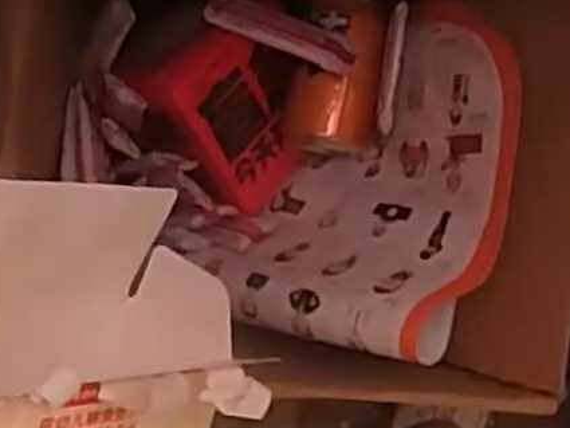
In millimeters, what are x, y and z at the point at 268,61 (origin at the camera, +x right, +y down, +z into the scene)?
(-12, -114, 757)

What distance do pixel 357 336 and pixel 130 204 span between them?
179 millimetres

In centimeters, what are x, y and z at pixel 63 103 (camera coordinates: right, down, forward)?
(-15.9, -7.9, 73.5)

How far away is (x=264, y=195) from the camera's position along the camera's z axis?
0.777 m

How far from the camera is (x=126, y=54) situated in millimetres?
731

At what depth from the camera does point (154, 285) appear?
55.5 cm

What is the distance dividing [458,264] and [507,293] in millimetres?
36

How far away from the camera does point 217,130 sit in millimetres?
739

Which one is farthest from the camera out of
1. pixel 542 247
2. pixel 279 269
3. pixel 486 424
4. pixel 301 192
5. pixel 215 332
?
pixel 486 424

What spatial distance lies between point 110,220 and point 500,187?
241mm

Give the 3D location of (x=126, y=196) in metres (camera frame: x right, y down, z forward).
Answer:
(-0.082, -0.009, 0.533)

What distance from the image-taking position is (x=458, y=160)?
667mm

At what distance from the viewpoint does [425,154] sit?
700mm

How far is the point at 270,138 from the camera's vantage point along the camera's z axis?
0.771 meters

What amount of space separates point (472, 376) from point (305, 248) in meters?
0.144

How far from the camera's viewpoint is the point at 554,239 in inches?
25.03

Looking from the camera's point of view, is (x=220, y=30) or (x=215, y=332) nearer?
(x=215, y=332)

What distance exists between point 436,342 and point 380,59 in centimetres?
22.2

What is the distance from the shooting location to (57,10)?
2.185 feet

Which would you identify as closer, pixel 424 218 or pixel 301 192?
pixel 424 218

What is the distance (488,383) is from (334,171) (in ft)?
0.666

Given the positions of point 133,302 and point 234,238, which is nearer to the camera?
point 133,302

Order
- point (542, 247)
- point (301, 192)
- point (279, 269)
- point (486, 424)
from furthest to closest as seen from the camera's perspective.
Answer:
point (486, 424) > point (301, 192) > point (279, 269) > point (542, 247)
